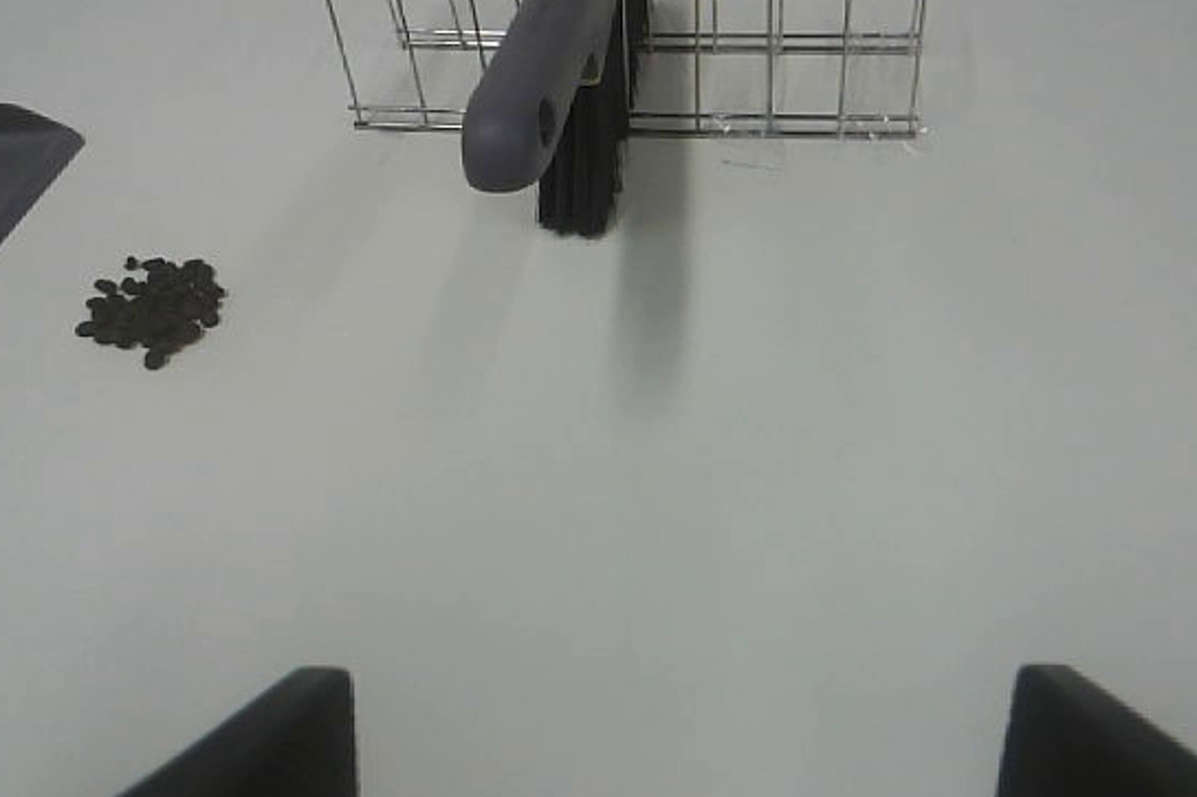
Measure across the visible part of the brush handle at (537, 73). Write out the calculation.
True size ≈ 2.7 cm
Edge pixels: (495, 51), (573, 93)
Size in pixels = √((573 - 495)² + (93 - 51)²) = 89 px
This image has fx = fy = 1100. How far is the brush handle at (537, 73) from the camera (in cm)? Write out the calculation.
Distance from the camera = focal length × true size / size in pixels = 1100 × 2.7 / 89 = 33.4 cm
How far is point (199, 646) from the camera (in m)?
0.40
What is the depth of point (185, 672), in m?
0.39
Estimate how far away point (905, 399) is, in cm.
45.7
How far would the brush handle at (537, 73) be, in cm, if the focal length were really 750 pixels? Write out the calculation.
Distance from the camera = focal length × true size / size in pixels = 750 × 2.7 / 89 = 22.8 cm
